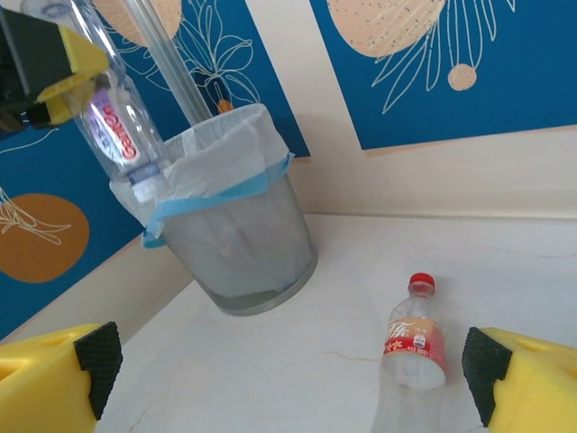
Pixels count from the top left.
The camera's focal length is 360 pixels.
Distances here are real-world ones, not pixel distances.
What's the length of the vector from the spot at pixel 77,137 to the spot at pixel 477,40?
=> Straight line: 68.5 cm.
Next: the spot at pixel 168,127 or the spot at pixel 105,331, which is closer to the camera?
=> The spot at pixel 105,331 is nearer.
does the spot at pixel 183,348 sit closer to the lens than the spot at pixel 477,40 does
=> No
Find the distance between the spot at pixel 34,209 and the camera.
=> Somewhere near 63.3 cm.
is the spot at pixel 77,137 more distant from the lens than the spot at pixel 548,418
=> Yes
